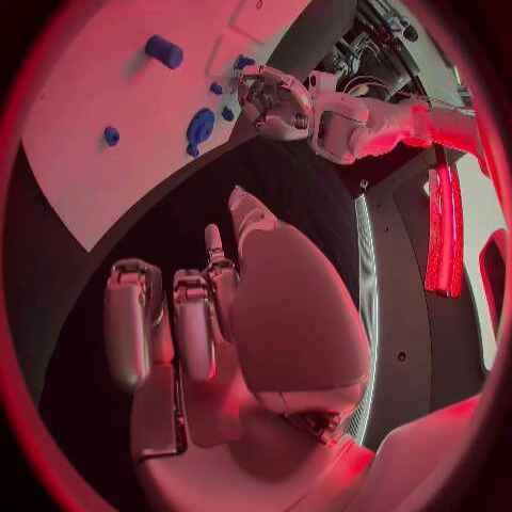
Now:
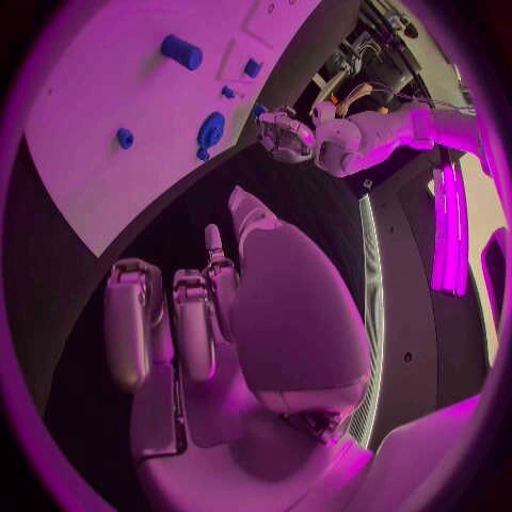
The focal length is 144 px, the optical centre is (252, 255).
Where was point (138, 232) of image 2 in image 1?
[128, 227]
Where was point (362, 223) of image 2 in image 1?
[357, 224]
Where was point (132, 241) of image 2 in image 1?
[123, 236]
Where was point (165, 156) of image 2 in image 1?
[154, 152]
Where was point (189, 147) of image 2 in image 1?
[178, 144]
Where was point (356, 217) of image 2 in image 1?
[352, 217]
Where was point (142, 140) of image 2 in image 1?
[130, 137]
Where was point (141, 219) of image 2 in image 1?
[131, 214]
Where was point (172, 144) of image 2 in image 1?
[160, 141]
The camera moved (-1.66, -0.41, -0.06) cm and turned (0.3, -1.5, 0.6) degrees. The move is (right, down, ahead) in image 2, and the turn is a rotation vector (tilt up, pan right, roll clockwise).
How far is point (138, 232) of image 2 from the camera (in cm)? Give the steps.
Same point in image 1: (128, 227)
Lens distortion: too large to triangulate
Depth by eye ≈ 22.7 cm
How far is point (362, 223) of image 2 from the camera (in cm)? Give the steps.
Same point in image 1: (357, 224)
Lens distortion: too large to triangulate
Depth by eye ≈ 183.3 cm
